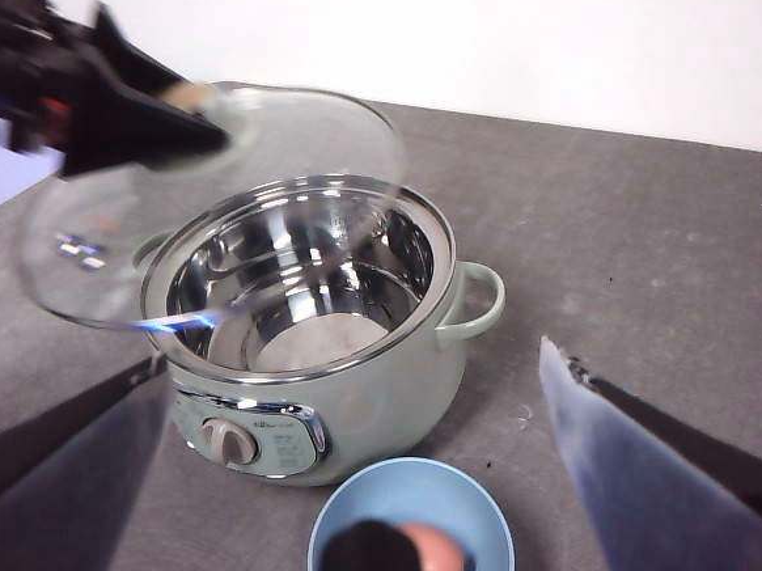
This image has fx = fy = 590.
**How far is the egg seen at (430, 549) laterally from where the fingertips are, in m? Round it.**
right by 0.04m

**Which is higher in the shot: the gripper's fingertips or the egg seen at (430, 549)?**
the gripper's fingertips

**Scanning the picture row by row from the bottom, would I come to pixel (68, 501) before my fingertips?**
yes

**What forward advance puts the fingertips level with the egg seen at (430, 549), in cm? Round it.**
17cm

